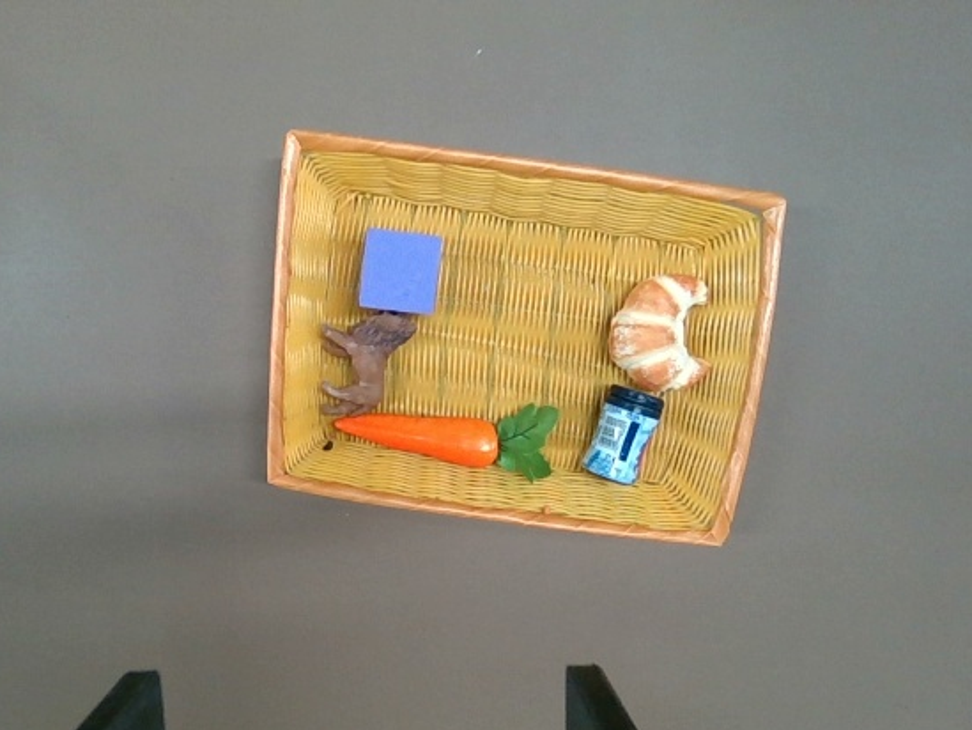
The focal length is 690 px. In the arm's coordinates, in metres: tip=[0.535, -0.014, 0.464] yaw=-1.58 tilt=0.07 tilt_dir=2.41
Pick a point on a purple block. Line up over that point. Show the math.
Purple block: pixel (399, 261)
Spot straight below the gripper: (419, 409)
Gap right in the image ~ -0.012 m
Gap up in the image ~ 0.126 m
Image right, in the arm's axes = (cos(yaw), sin(yaw)) = (cos(-1.58), sin(-1.58)) = (-0.009, -1.000)
Image up, in the arm's axes = (-sin(yaw), cos(yaw)) = (1.000, -0.009)
Move = gap right * image right + gap up * image up = -0.012 * (-0.009, -1.000) + 0.126 * (1.000, -0.009) = (0.126, 0.011) m
New position = tip + move = (0.535, -0.014) + (0.126, 0.011) = (0.661, -0.003) m
Length of the move = sqrt(0.126**2 + 0.011**2) = 0.126 m
Lined up already (within 0.02 m)? 0.126 >= 0.02, so no
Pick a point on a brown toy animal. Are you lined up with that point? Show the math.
Brown toy animal: pixel (376, 337)
Spot straight below the gripper: (419, 409)
Gap right in the image ~ -0.035 m
Gap up in the image ~ 0.066 m
Image right, in the arm's axes = (cos(yaw), sin(yaw)) = (cos(-1.58), sin(-1.58)) = (-0.009, -1.000)
Image up, in the arm's axes = (-sin(yaw), cos(yaw)) = (1.000, -0.009)
Move = gap right * image right + gap up * image up = -0.035 * (-0.009, -1.000) + 0.066 * (1.000, -0.009) = (0.066, 0.034) m
New position = tip + move = (0.535, -0.014) + (0.066, 0.034) = (0.601, 0.020) m
Length of the move = sqrt(0.066**2 + 0.034**2) = 0.074 m
Lined up (within 0.02 m)? 0.074 >= 0.02, so no
